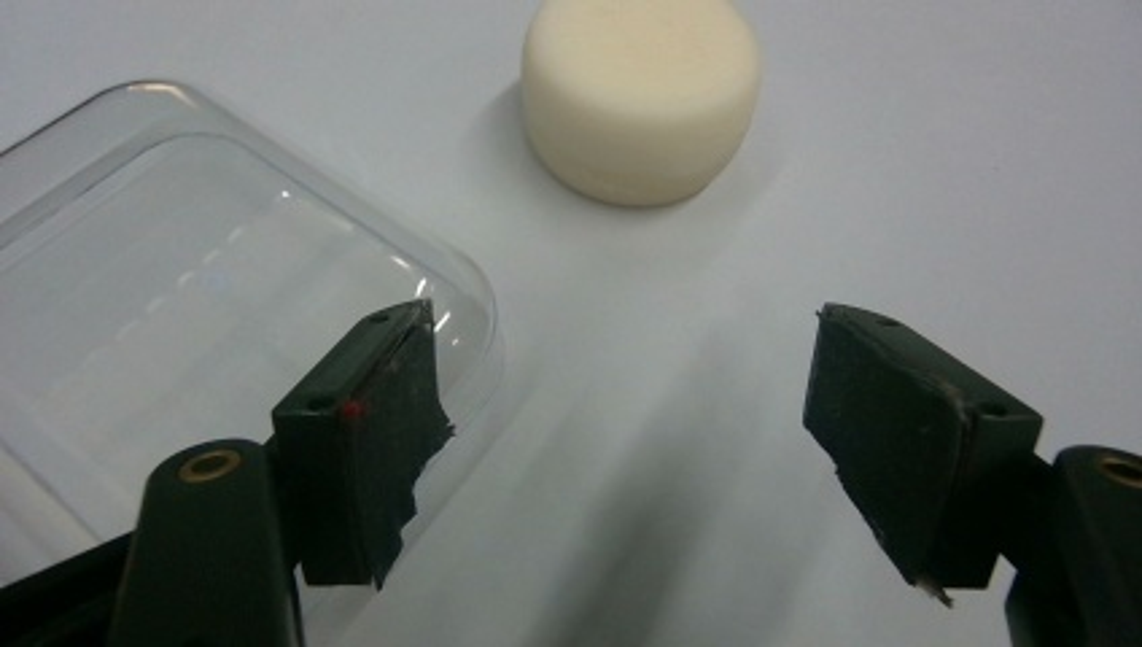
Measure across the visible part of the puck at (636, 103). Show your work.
Real size ~ 6.0 cm
Edges: (523, 103), (755, 103)
Apparent size = 755 - 523 = 232 px
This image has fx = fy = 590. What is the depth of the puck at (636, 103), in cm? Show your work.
Depth = focal length * real size / apparent size = 590 * 6.0 / 232 = 15.3 cm
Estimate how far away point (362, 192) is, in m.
0.171
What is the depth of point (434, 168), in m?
0.175
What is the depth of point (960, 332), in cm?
15.6
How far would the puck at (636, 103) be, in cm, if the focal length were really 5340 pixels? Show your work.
Depth = focal length * real size / apparent size = 5340 * 6.0 / 232 = 138.1 cm
